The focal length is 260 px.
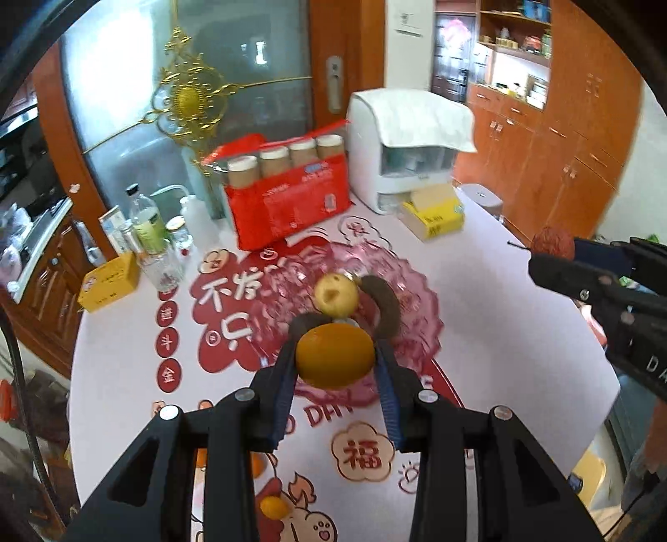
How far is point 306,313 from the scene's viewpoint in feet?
1.182

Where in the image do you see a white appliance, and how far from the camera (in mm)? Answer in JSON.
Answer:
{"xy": [409, 163], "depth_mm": 522}

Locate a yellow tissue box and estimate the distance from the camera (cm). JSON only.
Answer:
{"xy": [436, 213], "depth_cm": 53.1}

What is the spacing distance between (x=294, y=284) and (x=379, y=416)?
248 millimetres

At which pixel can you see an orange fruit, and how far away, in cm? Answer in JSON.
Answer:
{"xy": [334, 355], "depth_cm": 10.4}

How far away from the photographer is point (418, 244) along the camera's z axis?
1.785ft

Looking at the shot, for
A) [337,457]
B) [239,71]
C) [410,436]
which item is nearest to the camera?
[410,436]

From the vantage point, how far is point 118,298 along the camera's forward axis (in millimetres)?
453

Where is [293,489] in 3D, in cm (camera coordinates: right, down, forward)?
(-5.0, 26.9, 25.1)

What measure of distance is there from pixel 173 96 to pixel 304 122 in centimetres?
34.5

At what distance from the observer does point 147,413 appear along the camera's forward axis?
30.2 cm

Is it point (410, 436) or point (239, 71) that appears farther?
point (239, 71)

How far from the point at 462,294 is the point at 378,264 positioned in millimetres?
183

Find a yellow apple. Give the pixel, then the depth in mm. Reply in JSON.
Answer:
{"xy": [336, 294], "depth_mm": 386}

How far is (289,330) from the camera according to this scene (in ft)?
1.138

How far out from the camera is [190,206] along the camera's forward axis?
1.563ft

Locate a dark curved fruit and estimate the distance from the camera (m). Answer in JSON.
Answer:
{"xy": [384, 302], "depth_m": 0.390}

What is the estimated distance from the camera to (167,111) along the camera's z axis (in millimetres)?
394

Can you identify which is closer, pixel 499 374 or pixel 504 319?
pixel 499 374

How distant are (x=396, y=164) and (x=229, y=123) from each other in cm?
40.6

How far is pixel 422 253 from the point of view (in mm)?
525

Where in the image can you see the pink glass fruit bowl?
(413, 292)

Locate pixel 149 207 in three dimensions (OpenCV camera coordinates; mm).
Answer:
(-417, -171, 460)
